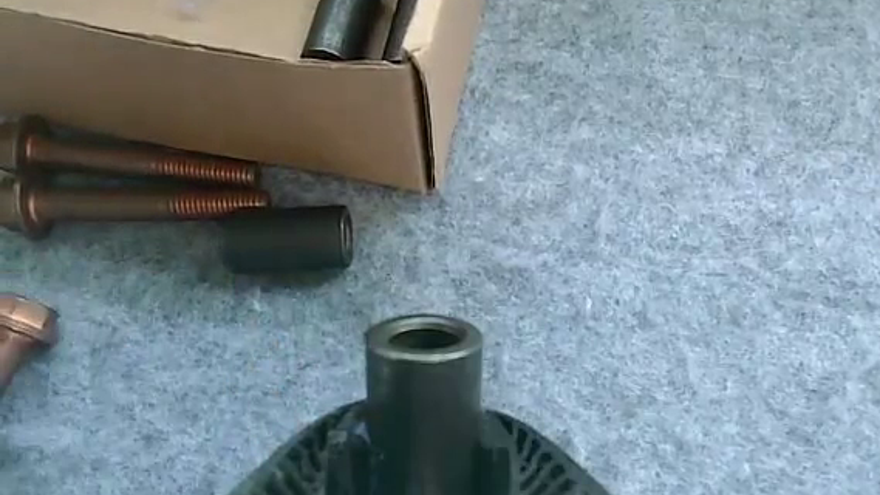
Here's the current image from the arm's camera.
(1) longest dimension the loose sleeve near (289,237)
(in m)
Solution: 0.04
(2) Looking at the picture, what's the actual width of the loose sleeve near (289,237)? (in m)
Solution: 0.02
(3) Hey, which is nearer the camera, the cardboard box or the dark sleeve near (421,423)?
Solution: dark sleeve
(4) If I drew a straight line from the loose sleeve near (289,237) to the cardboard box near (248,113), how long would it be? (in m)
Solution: 0.03
